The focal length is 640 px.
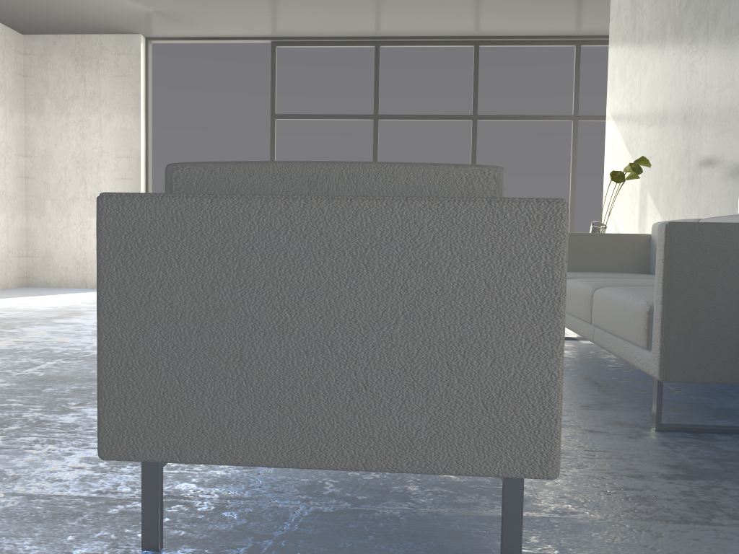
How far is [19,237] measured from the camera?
6.33 m

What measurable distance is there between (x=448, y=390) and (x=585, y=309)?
1.63 m

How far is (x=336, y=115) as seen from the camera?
6.30 m

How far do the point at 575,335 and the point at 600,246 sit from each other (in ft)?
1.81

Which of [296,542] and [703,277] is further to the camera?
[703,277]

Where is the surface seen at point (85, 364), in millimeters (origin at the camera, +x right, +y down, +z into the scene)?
(-1158, 358, 2609)

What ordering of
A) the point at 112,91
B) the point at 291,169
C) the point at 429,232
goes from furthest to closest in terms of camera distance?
the point at 112,91 → the point at 291,169 → the point at 429,232

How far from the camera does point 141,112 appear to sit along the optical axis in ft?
20.6

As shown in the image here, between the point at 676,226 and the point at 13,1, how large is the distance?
5780 mm

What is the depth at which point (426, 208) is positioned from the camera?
0.99 metres

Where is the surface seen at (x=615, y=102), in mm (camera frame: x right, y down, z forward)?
(1884, -1342, 4908)

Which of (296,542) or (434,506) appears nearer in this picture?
(296,542)

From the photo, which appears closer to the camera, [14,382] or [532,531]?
[532,531]

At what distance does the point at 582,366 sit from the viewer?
2772 mm

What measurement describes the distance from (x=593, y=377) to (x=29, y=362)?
7.51ft

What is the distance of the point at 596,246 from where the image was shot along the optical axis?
11.5ft

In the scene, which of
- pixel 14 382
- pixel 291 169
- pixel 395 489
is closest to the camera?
pixel 291 169

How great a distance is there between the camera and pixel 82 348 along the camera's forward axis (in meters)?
2.97

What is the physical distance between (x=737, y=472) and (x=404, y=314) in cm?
102

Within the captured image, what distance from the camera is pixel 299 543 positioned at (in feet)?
3.62

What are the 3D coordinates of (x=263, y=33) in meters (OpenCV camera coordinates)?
(-1.02, -2.34, 6.15)

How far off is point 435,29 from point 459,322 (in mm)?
5519

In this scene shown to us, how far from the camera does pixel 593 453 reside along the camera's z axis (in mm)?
1611
